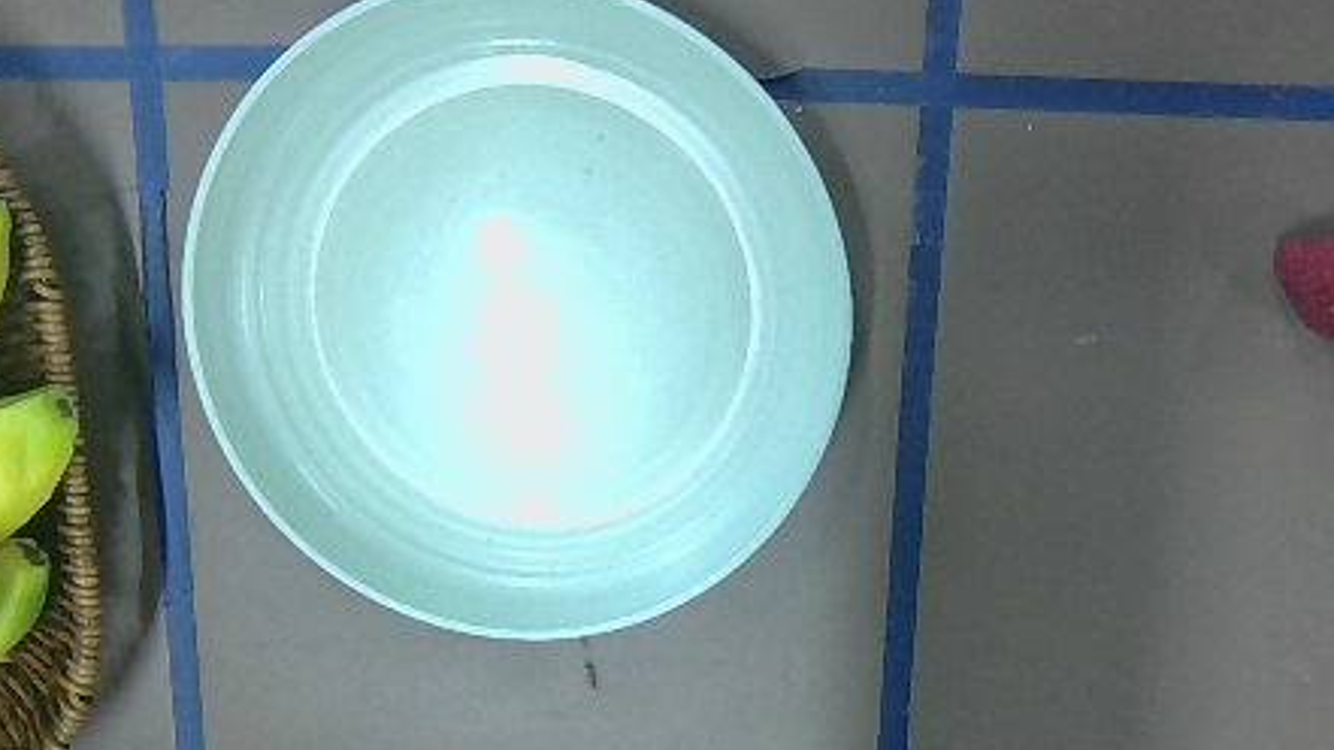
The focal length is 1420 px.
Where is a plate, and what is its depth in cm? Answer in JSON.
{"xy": [521, 300], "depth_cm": 43.2}
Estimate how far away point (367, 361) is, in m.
0.44
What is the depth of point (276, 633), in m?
0.47
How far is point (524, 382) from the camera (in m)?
0.44
